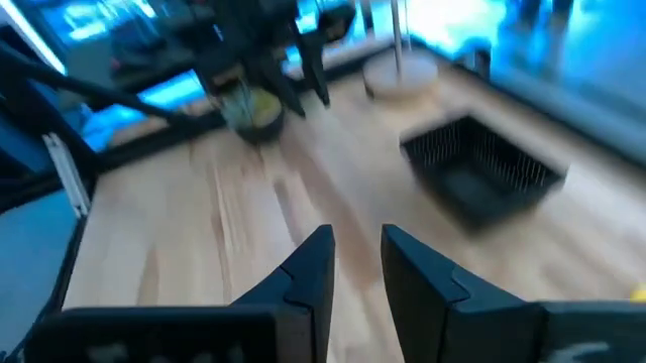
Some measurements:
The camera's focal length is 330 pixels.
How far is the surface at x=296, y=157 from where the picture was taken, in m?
approximately 0.543 m
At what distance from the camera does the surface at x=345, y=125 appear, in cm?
approximately 57.7 cm
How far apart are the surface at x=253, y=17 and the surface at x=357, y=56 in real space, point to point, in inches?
approximately 14.8 in
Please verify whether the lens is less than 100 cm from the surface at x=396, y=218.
yep
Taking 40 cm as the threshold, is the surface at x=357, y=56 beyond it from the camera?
yep
